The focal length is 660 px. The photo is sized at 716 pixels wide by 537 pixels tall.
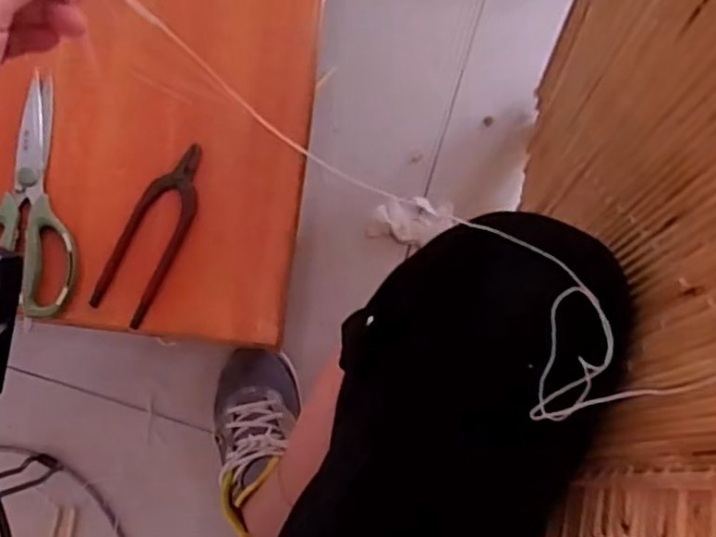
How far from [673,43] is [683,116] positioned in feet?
0.18

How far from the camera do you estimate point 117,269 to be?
52.6cm

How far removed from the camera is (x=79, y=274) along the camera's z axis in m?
0.52

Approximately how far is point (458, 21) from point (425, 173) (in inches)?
7.28

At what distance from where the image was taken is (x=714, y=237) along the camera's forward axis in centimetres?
33.3

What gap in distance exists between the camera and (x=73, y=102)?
1.812ft

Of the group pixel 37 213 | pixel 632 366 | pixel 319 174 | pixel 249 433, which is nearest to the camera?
pixel 632 366

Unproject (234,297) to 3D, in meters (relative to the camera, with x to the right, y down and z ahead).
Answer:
(-0.102, 0.024, 0.527)

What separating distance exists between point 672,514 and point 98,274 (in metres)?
0.42

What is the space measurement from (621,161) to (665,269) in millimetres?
116

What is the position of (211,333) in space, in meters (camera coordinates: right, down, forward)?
(-0.121, 0.053, 0.526)

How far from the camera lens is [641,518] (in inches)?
13.86

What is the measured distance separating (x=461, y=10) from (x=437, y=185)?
0.21 metres

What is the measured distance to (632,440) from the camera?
363 mm

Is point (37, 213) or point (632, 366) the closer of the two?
point (632, 366)

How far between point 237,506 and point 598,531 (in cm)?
36.3

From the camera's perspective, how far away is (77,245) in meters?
0.53

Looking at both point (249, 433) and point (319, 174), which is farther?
point (319, 174)

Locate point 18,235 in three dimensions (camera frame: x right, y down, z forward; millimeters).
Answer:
(-284, -29, 518)

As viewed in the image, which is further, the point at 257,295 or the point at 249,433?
the point at 249,433

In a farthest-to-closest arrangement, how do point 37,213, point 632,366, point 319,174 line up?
1. point 319,174
2. point 37,213
3. point 632,366

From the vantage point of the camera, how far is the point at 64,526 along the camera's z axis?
2.325 ft

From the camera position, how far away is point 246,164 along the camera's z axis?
543mm
